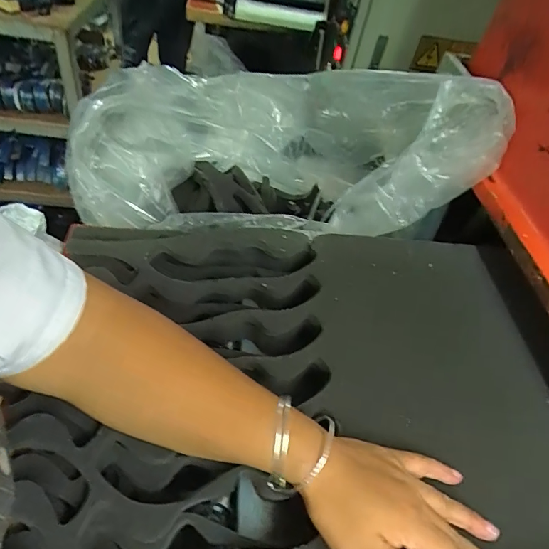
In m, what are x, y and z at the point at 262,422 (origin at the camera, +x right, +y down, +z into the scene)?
(-0.009, 0.113, 0.309)

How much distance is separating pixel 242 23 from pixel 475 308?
88.8 cm

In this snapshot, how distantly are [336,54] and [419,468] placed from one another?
2.773 ft

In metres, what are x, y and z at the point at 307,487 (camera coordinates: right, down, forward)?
(0.024, 0.153, 0.293)

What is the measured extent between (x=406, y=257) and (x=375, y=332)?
113mm

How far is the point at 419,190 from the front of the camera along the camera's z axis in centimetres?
53.6

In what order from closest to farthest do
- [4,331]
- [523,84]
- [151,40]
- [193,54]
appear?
[4,331], [523,84], [151,40], [193,54]

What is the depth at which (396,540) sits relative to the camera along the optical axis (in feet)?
0.912

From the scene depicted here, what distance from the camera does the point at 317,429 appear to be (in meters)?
0.320

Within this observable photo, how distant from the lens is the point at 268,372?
39.6cm

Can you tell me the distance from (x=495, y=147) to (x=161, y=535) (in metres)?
0.551

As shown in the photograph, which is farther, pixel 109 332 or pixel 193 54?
pixel 193 54

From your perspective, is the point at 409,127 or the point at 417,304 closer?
the point at 417,304

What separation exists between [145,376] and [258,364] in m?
0.125

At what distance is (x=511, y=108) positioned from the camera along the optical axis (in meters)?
0.513

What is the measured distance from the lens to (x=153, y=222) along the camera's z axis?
23.60 inches

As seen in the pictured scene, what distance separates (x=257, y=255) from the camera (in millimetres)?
499

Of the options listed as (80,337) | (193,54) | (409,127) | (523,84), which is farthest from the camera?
(193,54)

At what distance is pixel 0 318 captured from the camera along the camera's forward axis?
0.250 meters

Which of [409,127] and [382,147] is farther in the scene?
[382,147]

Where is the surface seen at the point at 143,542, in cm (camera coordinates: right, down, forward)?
(-10.0, 20.4, 30.9)

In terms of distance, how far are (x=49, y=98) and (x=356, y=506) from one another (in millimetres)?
1235

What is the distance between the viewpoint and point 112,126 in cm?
58.0
